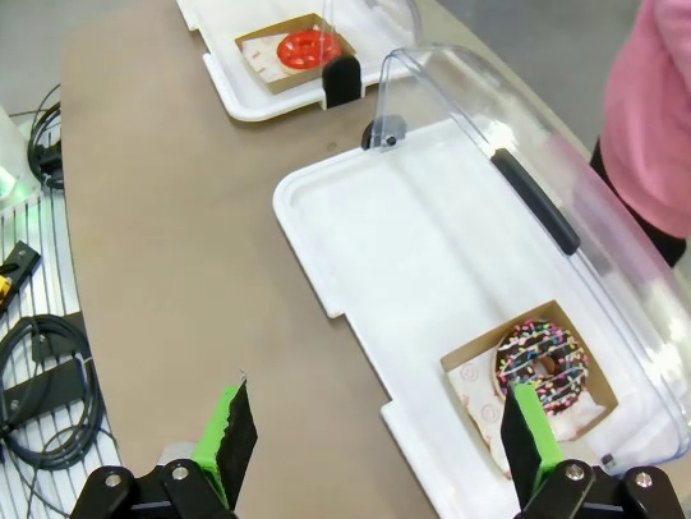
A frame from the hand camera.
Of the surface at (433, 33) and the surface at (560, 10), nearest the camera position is the surface at (433, 33).
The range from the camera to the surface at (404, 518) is three hundred seventy-two millimetres.
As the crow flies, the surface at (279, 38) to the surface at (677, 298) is six hundred forty-three millimetres.
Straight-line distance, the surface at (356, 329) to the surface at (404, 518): one hundred eighty-six millimetres.
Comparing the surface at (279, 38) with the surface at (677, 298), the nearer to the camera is the surface at (677, 298).
